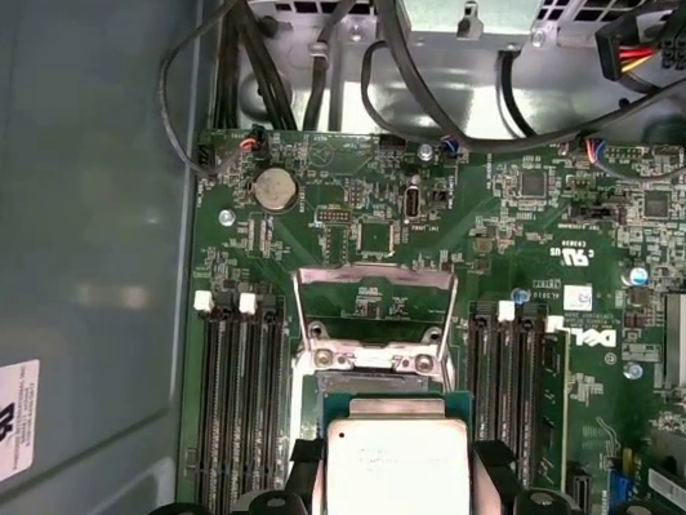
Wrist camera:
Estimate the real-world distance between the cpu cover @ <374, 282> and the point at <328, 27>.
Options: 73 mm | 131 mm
131 mm
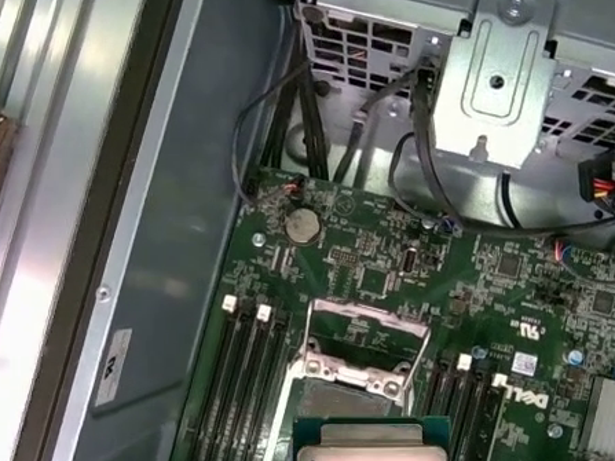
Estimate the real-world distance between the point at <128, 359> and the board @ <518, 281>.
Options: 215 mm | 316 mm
215 mm
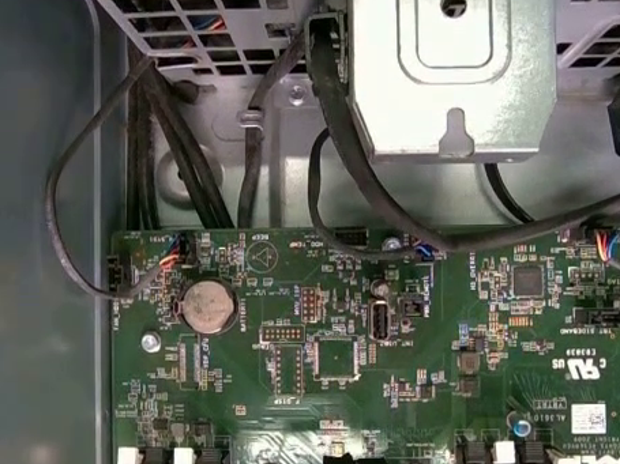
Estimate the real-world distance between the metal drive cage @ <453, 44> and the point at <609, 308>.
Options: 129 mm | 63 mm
129 mm
